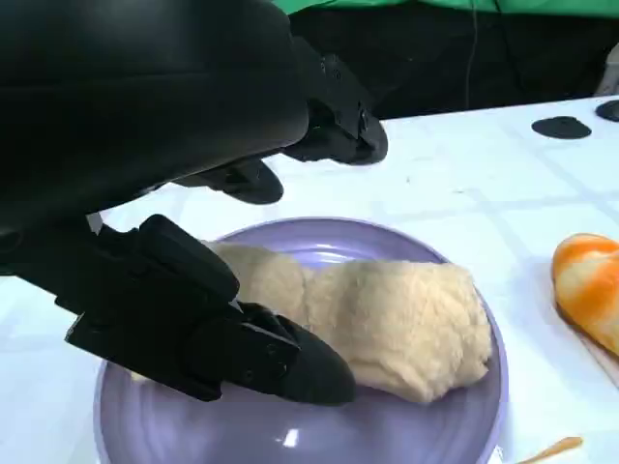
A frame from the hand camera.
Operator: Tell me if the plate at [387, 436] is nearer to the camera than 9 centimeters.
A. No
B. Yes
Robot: A. No
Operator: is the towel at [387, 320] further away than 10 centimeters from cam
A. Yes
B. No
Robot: A. Yes
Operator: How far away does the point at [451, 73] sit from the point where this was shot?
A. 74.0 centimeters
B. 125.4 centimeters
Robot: A. 74.0 centimeters
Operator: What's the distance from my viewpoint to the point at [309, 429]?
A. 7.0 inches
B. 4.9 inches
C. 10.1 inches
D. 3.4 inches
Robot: A. 7.0 inches
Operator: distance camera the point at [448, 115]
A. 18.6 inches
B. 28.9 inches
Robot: A. 18.6 inches
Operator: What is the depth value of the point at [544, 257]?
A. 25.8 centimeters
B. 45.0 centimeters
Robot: A. 25.8 centimeters
